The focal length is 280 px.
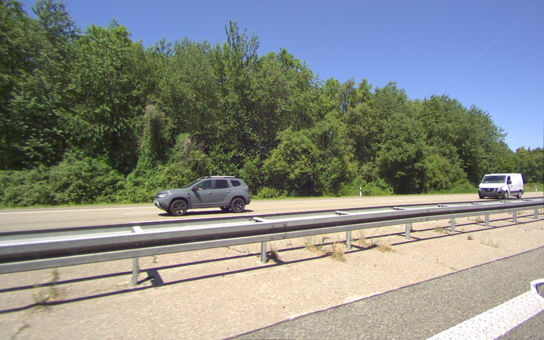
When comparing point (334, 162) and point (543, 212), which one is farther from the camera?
point (334, 162)

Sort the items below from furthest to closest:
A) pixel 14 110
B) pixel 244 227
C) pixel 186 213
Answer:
pixel 14 110 > pixel 186 213 > pixel 244 227

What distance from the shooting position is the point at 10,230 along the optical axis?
7.79 m

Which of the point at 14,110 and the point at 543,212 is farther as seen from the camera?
the point at 14,110

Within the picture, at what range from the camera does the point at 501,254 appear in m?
5.60

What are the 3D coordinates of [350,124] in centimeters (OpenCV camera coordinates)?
(1090, -652, 3995)

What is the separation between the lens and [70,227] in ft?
27.7

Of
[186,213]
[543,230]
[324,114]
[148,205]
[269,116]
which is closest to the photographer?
[543,230]

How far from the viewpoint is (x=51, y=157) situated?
24.2m

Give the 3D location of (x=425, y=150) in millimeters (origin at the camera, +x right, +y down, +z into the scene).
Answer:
(25094, -3506, 46168)

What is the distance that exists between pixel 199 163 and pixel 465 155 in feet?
164

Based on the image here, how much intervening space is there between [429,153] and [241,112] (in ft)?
106

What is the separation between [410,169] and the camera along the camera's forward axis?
41.2m

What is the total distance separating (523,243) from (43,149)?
29.2 m

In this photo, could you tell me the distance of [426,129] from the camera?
48.8 m

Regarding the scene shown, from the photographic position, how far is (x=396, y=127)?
40.4 metres

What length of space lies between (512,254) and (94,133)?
26.8m

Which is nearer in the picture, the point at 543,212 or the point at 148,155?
the point at 543,212

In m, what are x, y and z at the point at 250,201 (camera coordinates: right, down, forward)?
(-1.13, 1.34, 13.42)

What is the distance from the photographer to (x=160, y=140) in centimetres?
2635

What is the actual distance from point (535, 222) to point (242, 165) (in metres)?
25.1

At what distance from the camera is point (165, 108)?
29012mm

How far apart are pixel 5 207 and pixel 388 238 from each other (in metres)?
19.6
